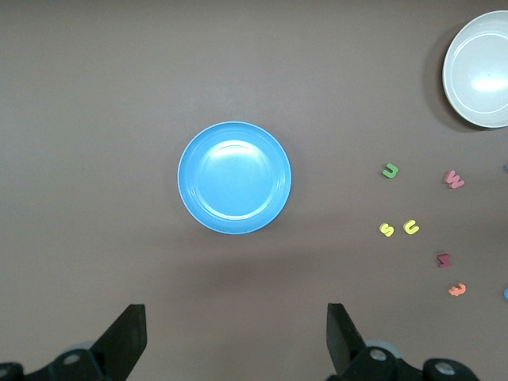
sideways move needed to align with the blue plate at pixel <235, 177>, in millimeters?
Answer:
My estimate is 28 millimeters left.
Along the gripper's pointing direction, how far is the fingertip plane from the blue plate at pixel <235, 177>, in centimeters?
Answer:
Roughly 39.6 centimeters.
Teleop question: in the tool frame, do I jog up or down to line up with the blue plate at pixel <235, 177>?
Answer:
The gripper should go up.
